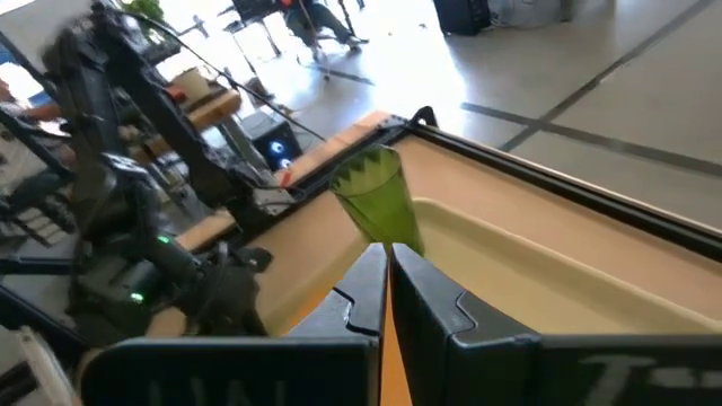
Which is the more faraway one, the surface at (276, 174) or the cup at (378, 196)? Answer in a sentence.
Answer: Of the pair the surface at (276, 174) and the cup at (378, 196), the one farther out is the surface at (276, 174).
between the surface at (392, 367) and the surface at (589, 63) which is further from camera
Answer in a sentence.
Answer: Comparing how far the surface at (392, 367) and the surface at (589, 63) are from the camera, the farther is the surface at (589, 63).
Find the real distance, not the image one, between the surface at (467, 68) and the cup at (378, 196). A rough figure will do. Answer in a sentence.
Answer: Going straight from the surface at (467, 68) to the cup at (378, 196) covers 3.1 m.
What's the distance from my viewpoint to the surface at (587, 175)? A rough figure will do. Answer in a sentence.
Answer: The surface at (587, 175) appears at a camera distance of 1.8 m.
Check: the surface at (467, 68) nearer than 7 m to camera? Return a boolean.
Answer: true
